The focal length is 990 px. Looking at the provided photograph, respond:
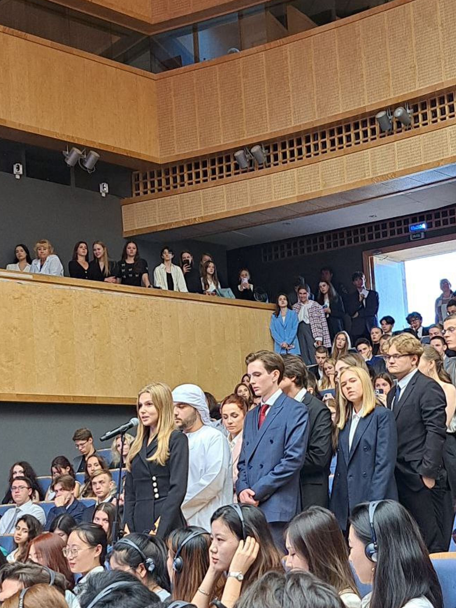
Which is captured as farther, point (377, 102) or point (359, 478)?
point (377, 102)

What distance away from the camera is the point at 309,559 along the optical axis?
9.91 feet

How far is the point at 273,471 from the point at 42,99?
802 centimetres

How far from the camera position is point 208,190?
12462 mm

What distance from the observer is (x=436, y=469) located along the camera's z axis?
4.61m

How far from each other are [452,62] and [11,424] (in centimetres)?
597

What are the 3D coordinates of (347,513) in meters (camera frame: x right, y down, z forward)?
(0.58, 1.01, 4.76)

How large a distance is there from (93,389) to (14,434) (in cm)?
99

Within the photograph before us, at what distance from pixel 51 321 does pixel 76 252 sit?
4.16 feet

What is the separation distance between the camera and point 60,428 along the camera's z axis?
10.6 metres

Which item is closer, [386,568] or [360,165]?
[386,568]

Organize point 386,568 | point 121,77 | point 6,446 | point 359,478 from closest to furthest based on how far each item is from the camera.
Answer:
point 386,568, point 359,478, point 6,446, point 121,77

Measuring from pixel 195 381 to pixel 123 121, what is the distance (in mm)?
3365

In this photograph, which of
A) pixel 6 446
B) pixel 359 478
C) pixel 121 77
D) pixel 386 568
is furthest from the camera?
pixel 121 77

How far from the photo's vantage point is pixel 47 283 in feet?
34.8

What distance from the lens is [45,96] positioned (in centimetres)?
1163

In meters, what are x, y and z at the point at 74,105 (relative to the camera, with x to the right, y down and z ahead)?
(-1.83, -2.37, 11.87)

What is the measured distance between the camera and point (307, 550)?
3026 mm

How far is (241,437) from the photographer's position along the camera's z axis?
19.1ft

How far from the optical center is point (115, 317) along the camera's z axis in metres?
11.1

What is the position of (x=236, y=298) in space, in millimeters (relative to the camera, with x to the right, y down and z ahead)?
(107, -64, 12550)

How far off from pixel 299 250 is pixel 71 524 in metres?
9.38
